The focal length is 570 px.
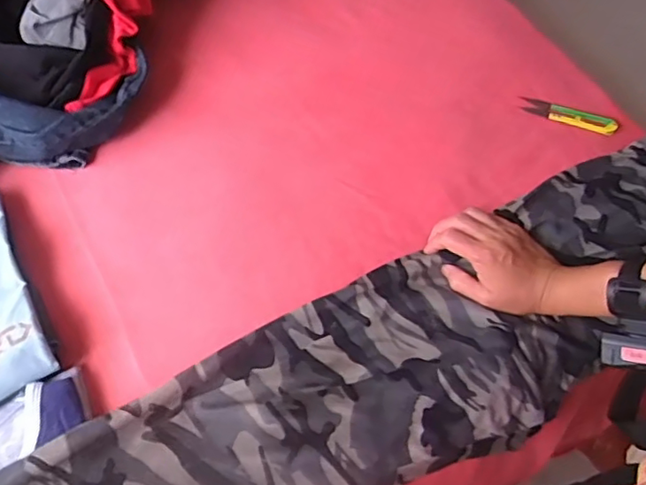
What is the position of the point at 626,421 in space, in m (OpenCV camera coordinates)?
(0.343, 0.203, 0.647)

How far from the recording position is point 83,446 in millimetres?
494

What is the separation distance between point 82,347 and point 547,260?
1.580 ft

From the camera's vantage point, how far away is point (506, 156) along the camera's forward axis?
68.7 cm

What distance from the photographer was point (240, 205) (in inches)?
25.77

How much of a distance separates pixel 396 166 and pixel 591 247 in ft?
0.757

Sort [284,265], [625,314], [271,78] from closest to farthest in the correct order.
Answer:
[625,314] → [284,265] → [271,78]

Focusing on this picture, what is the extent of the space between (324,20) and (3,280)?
0.522m

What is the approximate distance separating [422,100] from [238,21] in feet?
0.925

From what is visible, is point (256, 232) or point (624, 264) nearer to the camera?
point (624, 264)

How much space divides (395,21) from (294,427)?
555 millimetres

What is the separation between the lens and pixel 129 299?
60.6cm

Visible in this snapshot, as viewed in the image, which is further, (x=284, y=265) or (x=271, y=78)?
(x=271, y=78)

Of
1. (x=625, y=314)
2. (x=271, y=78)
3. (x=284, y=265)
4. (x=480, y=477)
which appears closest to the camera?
(x=625, y=314)

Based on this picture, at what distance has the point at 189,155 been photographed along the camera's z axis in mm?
690

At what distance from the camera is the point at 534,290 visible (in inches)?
22.31

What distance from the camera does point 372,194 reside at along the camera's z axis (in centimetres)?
65.3

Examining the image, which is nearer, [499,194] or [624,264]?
[624,264]

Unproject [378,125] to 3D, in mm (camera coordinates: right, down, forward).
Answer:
(68, -145, 707)

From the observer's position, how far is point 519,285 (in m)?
0.567

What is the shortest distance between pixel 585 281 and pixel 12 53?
68.5 cm

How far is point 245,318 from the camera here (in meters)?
0.602

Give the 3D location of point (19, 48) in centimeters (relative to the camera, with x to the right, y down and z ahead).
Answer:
(-36.1, -23.1, 68.1)
